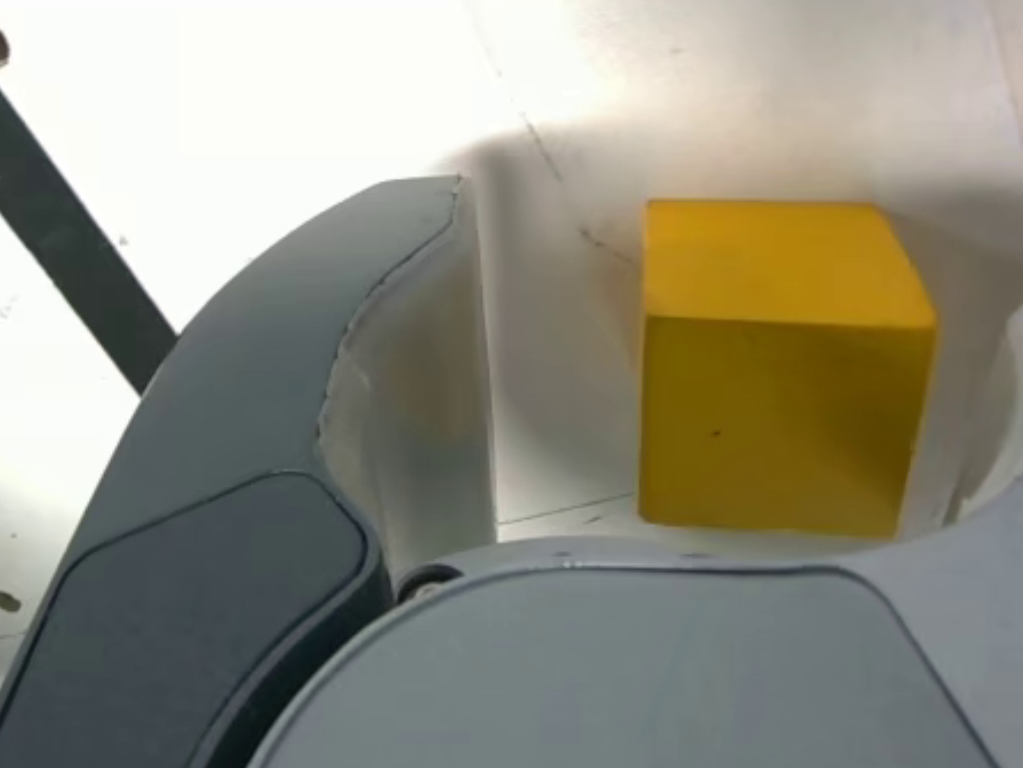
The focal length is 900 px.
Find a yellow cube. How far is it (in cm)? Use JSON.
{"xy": [785, 369], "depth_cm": 12.7}
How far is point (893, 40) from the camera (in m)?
0.141
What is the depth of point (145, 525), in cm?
7.3
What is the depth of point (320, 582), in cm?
6.7
